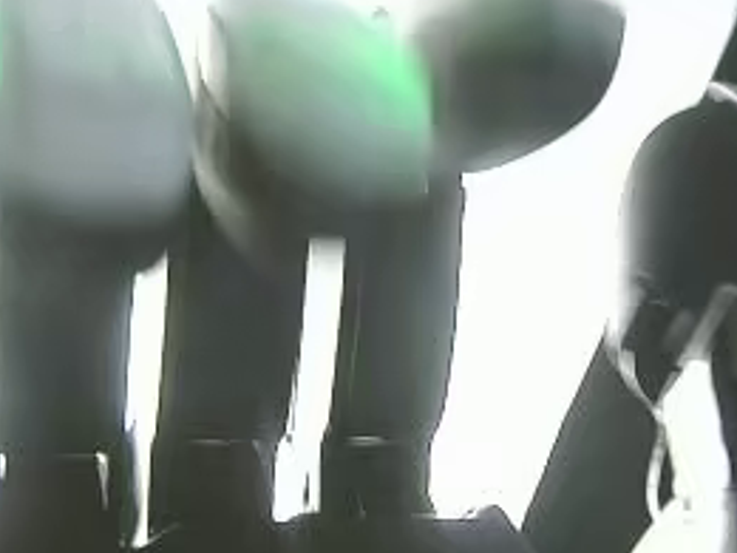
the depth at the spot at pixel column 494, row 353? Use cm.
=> 51.5
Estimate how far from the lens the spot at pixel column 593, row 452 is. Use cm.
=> 57.2
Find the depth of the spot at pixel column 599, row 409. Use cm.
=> 56.2
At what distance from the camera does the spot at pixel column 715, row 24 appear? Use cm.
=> 52.6
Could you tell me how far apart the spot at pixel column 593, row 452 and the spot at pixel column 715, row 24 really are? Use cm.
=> 26.3
